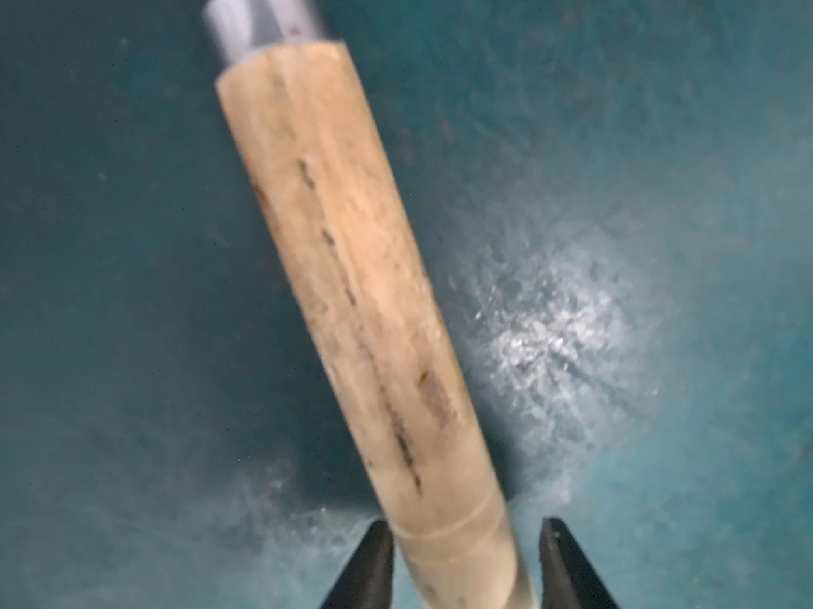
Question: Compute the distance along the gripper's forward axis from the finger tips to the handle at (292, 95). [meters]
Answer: 0.006 m

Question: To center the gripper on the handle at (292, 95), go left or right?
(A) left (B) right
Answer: A

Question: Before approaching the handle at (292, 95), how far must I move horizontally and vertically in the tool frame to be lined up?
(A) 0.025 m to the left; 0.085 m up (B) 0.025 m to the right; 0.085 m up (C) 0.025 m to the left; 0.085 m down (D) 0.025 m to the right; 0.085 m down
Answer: A

